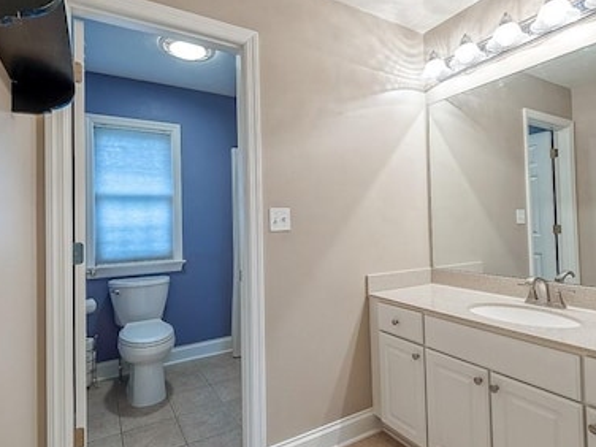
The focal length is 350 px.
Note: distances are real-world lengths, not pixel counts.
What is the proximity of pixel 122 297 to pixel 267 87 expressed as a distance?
1874mm

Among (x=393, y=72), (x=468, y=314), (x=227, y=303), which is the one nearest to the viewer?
(x=468, y=314)

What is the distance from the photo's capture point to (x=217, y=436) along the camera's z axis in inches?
74.9

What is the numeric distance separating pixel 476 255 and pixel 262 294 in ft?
4.07

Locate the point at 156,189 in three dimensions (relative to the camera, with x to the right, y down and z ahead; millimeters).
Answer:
(-1198, -290, 2904)

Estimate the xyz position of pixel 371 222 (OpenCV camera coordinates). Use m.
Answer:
(0.40, -0.01, 1.96)

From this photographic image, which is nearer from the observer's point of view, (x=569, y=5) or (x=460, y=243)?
(x=569, y=5)

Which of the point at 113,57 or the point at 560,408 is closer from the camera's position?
the point at 560,408

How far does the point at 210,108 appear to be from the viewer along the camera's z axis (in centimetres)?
310

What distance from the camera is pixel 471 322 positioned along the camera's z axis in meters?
1.43

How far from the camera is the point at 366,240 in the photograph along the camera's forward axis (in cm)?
193

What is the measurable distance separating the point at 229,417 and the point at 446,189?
188 centimetres

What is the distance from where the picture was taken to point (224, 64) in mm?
2569

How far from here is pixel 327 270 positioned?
5.91 feet

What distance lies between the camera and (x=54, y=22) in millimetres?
644

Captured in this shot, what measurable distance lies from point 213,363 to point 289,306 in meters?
1.62

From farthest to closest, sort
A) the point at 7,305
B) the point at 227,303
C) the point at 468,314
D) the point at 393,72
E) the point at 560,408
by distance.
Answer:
the point at 227,303
the point at 393,72
the point at 468,314
the point at 560,408
the point at 7,305

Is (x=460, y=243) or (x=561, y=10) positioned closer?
(x=561, y=10)

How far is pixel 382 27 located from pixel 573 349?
1.79 metres

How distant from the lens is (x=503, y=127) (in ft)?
6.40

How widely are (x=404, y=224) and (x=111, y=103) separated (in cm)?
235

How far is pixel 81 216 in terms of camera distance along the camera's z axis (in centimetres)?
132

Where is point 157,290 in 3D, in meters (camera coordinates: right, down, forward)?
(-1.08, 0.51, 2.65)
